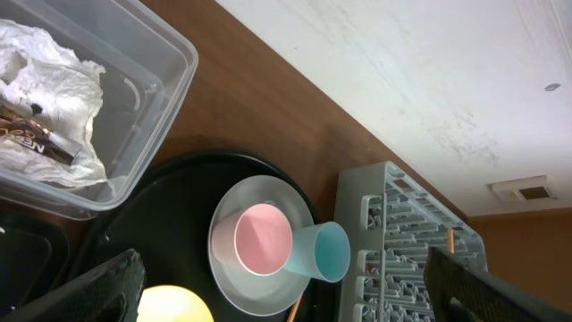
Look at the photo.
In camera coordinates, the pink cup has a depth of 13.1 inches.
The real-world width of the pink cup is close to 3.7 inches.
